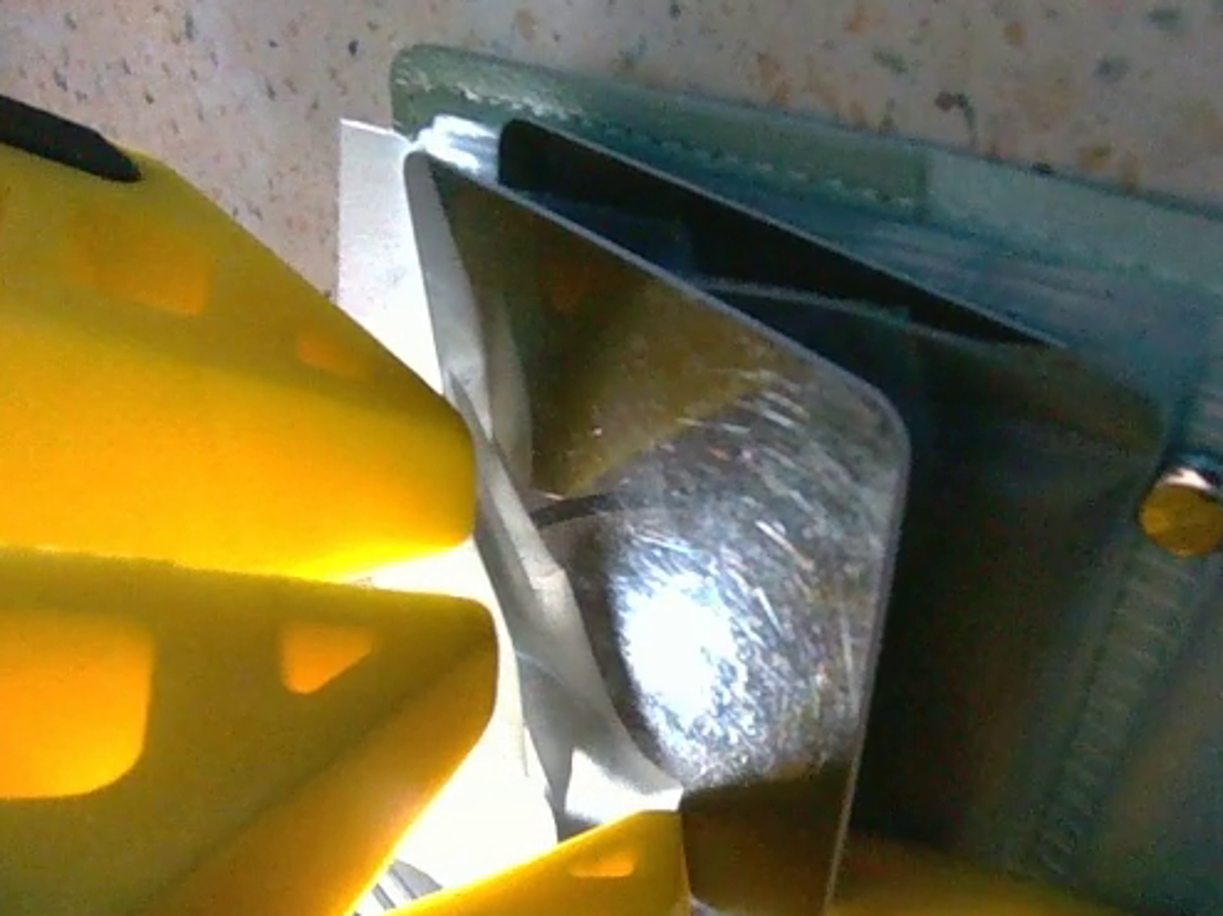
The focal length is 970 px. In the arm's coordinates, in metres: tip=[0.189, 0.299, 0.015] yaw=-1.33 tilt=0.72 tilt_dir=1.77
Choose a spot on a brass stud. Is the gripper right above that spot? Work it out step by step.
Brass stud: at (1192, 503)
Spot straight below the gripper: (748, 857)
Gap right in the picture ≈ 0.031 m
Gap up in the picture ≈ 0.044 m
Picture right, in the arm's axes = (cos(yaw), sin(yaw)) = (cos(-1.33), sin(-1.33)) = (0.238, -0.971)
Picture up, in the arm's axes = (-sin(yaw), cos(yaw)) = (0.971, 0.238)
Move = gap right × picture right + gap up × picture up = 0.031 × (0.238, -0.971) + 0.044 × (0.971, 0.238) = (0.050, -0.020) m
Goal = tip + move = (0.189, 0.299) + (0.050, -0.020) = (0.239, 0.279) m
Distance to move = √(0.050² + (-0.020)²) = 0.054 m
Lined up (within 0.02 m)? 0.054 ≥ 0.02, so no
